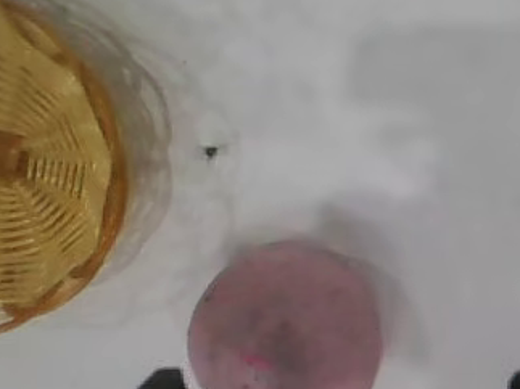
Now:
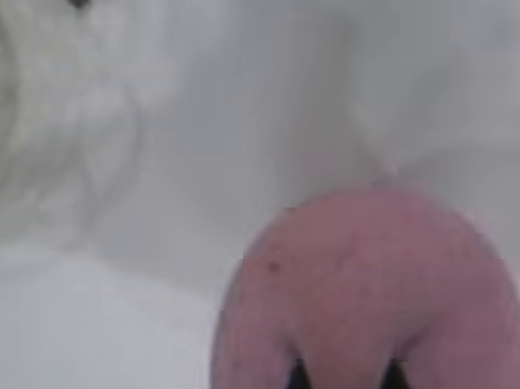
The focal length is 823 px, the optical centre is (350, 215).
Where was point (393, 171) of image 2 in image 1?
[372, 264]
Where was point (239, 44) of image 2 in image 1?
[290, 181]
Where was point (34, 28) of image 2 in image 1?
[184, 165]
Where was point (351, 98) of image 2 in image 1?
[350, 218]
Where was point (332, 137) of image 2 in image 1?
[337, 240]
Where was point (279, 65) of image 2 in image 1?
[311, 195]
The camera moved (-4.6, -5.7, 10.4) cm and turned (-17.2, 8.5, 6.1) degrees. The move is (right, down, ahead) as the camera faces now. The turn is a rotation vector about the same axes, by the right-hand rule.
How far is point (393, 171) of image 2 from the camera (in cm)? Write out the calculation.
Match in image 1: (372, 264)
Lens distortion: small
Corrected for the turn = (372, 264) rotated by (17.2, -8.5, -6.1) degrees = (239, 16)
Disparity in y = 16 - 171 = -155 px
Pixels from centre = 16 - 215 = -199 px
Depth = (focal length * move down - pixels from centre * move ahead) / disparity = (823 * (-5.7) - (-199) * 10.4) / (-155) = (-4691.1 - (-2069.6)) / (-155) = -2621.5 / (-155) = 16.9 cm
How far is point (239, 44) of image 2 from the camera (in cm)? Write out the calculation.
Match in image 1: (290, 181)
Lens distortion: small
Corrected for the turn = (290, 181) rotated by (17.2, -8.5, -6.1) degrees = (139, -67)
Disparity in y = -67 - 44 = -111 px
Pixels from centre = -67 - 215 = -282 px
Depth = (focal length * move down - pixels from centre * move ahead) / disparity = (823 * (-5.7) - (-282) * 10.4) / (-111) = (-4691.1 - (-2932.8)) / (-111) = -1758.3 / (-111) = 15.8 cm
